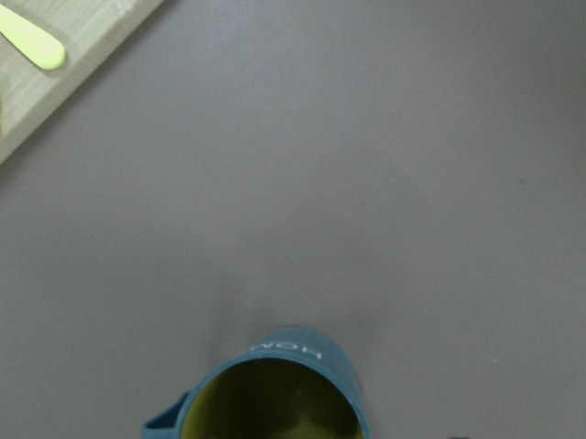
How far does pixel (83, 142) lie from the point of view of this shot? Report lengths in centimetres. ~30.4 cm.
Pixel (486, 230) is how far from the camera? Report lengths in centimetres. ~26.6 cm.
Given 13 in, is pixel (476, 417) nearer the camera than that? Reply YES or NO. YES.
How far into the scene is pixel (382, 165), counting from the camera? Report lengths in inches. ~10.9 in.
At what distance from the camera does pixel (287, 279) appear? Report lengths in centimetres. ~27.6 cm.
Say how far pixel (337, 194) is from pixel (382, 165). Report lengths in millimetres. ~35 mm.
